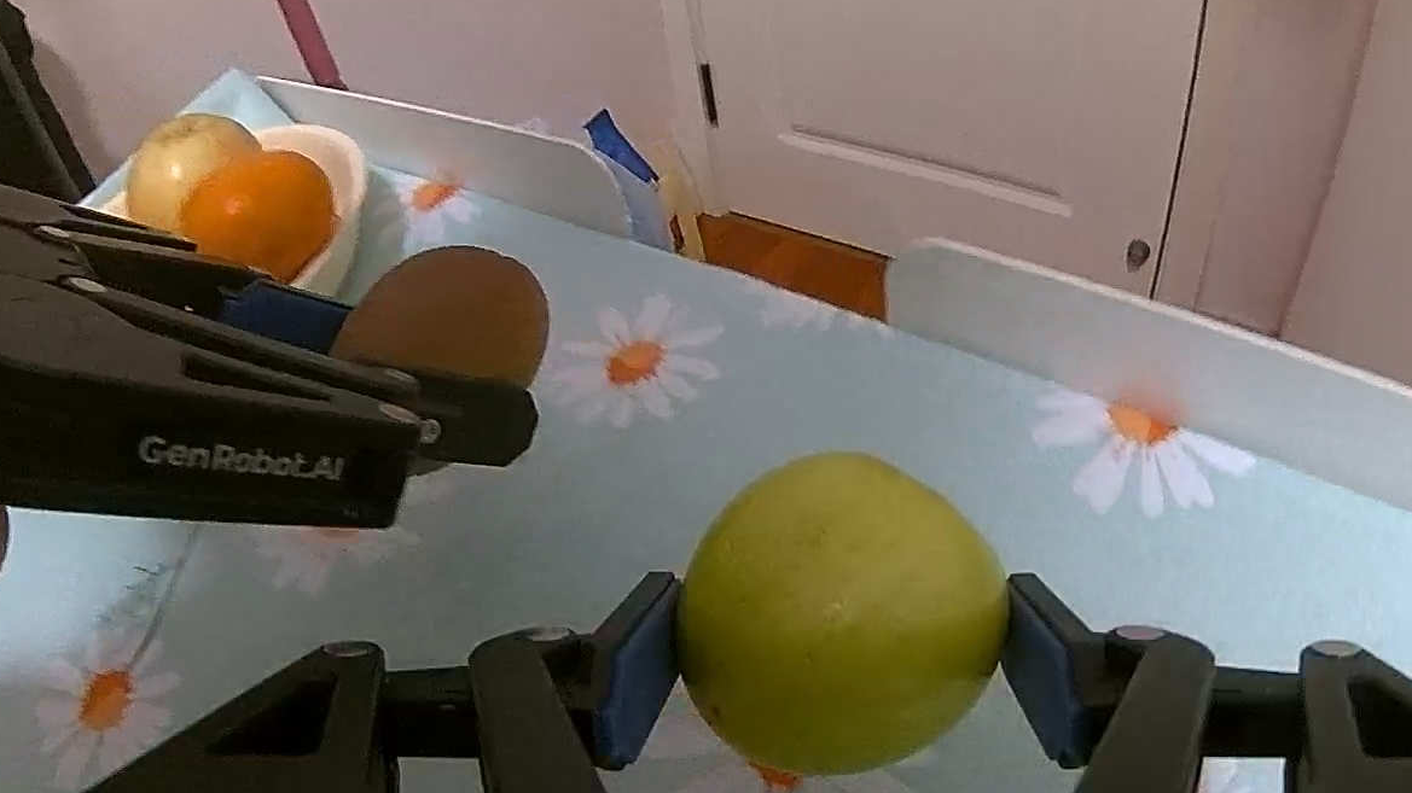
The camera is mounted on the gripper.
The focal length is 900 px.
If a robot used the orange at x=262, y=210's position as its estimate of where the round green apple is, which way would that estimate be off in the image, left or right?
left
If a flash went off at the camera, which object would its light reach last, the round green apple or the orange at x=262, y=210?
the orange
At a constant speed, which of the round green apple or the orange at x=262, y=210 would the camera reach later if heading straight for it?
the orange
After turning the image 90 degrees clockwise, is the orange at x=262, y=210 below or above the round green apple?
above
